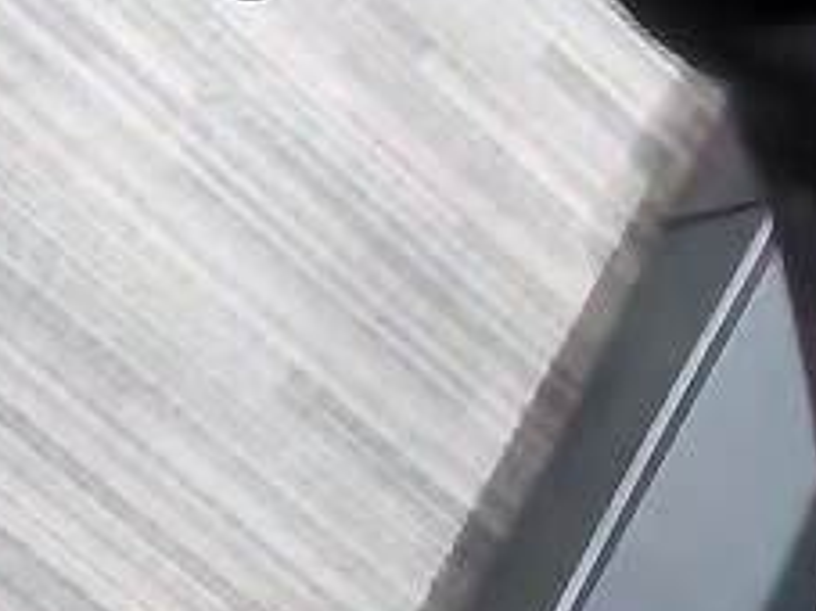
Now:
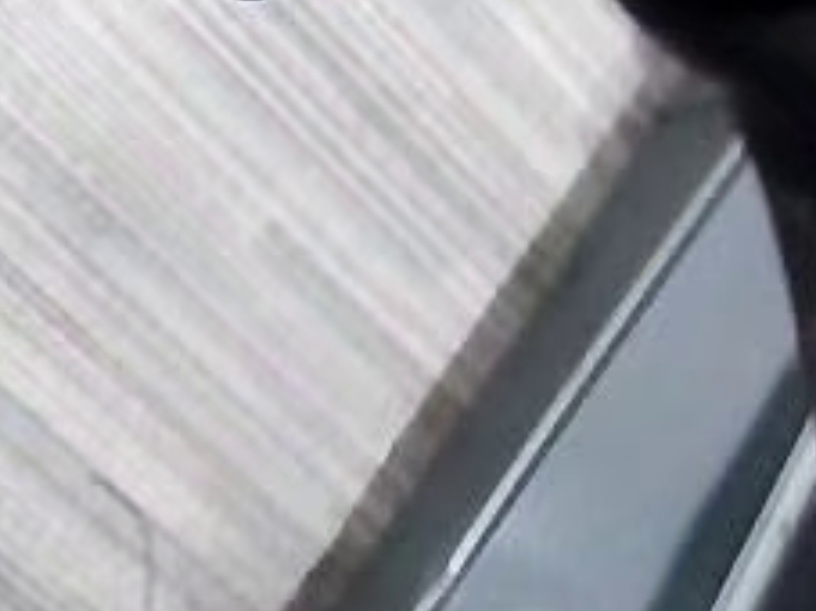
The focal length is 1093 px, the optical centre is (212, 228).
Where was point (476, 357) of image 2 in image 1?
[507, 487]
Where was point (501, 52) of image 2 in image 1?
[506, 176]
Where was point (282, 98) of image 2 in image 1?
[295, 243]
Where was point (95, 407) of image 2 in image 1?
[131, 571]
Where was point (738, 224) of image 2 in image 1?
[757, 344]
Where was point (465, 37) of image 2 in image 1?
[468, 165]
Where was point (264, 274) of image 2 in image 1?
[290, 420]
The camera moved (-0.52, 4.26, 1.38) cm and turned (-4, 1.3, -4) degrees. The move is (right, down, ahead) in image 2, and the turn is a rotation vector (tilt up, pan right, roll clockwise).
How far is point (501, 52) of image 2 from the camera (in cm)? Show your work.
Same point in image 1: (506, 176)
Lens distortion: small
With the camera's turn undone = (506, 176) rotated by (4, -1.3, 4) degrees = (487, 120)
Shift in y = 120 - 52 = 68 px
Pixels from centre = 120 - 228 = -108 px
Depth = (focal length · move down - pixels from centre · move ahead) / shift = (1093 · 4.26 - (-108) · 1.38) / 68 = (4656.18 - (-149.04)) / 68 = 4805.22 / 68 = 70.7 cm
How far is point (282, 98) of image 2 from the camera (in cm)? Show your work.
Same point in image 1: (295, 243)
Lens distortion: small
With the camera's turn undone = (295, 243) rotated by (4, -1.3, 4) degrees = (272, 172)
Shift in y = 172 - 98 = 74 px
Pixels from centre = 172 - 228 = -56 px
Depth = (focal length · move down - pixels from centre · move ahead) / shift = (1093 · 4.26 - (-56) · 1.38) / 74 = (4656.18 - (-77.28)) / 74 = 4733.46 / 74 = 64.0 cm
